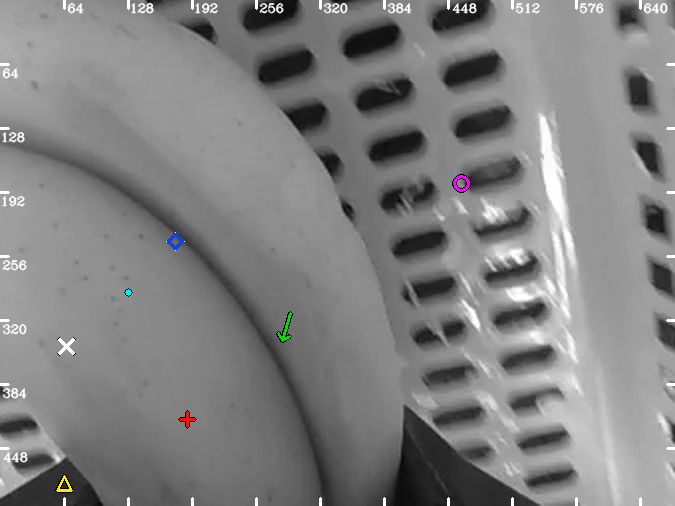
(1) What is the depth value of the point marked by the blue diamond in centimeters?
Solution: 10 cm
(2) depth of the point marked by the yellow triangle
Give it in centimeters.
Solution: 10 cm
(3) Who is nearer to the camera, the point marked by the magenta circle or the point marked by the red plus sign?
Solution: The point marked by the red plus sign
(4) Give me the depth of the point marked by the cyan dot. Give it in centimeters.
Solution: 9 cm
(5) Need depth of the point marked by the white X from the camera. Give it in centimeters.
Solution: 9 cm
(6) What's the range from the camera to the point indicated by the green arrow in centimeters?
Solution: 10 cm
